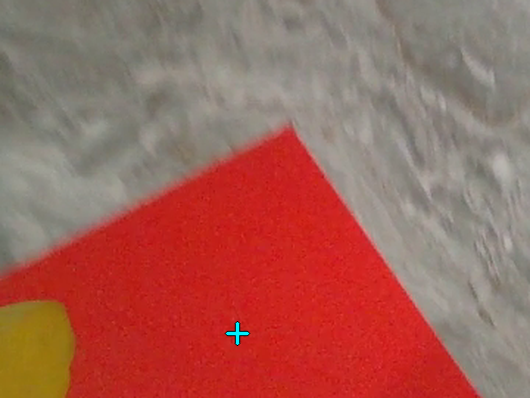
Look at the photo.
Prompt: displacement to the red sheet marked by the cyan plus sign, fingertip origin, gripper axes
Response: 5.1 centimetres to the left, 12.4 centimetres down and 11.8 centimetres forward.

